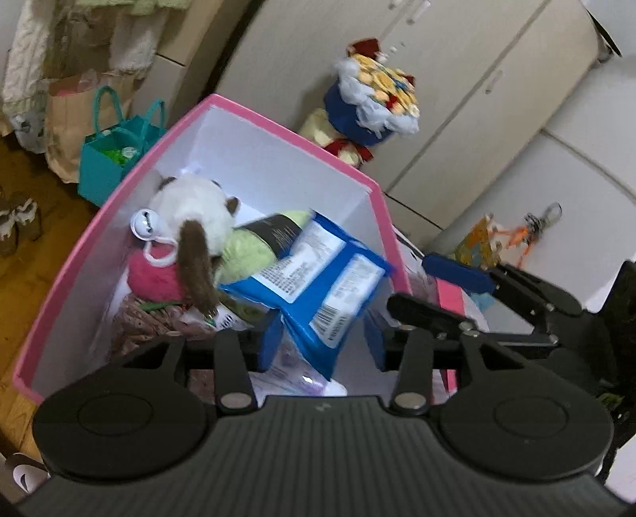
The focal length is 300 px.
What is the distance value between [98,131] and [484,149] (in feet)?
4.340

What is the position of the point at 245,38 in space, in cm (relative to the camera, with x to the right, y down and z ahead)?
(-22.5, -61.6, 70.4)

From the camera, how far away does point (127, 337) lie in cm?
13.8

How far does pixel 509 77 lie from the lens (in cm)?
75.3

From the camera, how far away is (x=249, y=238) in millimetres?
222

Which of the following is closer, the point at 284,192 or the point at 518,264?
the point at 284,192

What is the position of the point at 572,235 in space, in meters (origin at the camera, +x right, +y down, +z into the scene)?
(0.757, -0.030, 0.654)

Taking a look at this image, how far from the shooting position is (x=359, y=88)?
22.97 inches

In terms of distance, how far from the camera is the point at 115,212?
127 millimetres

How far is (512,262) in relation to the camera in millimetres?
788

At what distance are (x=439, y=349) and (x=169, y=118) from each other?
1.210 meters

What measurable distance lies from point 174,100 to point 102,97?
0.321m

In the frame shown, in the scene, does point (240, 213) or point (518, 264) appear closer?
point (240, 213)

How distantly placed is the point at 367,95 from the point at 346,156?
20.2cm

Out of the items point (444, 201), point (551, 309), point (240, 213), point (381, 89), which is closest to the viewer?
point (551, 309)

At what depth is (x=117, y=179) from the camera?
65.7 centimetres

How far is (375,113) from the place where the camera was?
61.0 centimetres

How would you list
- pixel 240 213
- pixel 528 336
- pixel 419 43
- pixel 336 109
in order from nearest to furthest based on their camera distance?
pixel 528 336 → pixel 240 213 → pixel 336 109 → pixel 419 43

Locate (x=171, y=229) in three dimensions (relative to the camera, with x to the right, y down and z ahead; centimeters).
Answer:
(-9.9, -1.1, 17.8)

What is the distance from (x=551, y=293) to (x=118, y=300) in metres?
0.322

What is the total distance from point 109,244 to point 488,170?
1.209m

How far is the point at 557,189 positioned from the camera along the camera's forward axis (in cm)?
76.6

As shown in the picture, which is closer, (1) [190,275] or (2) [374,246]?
(1) [190,275]
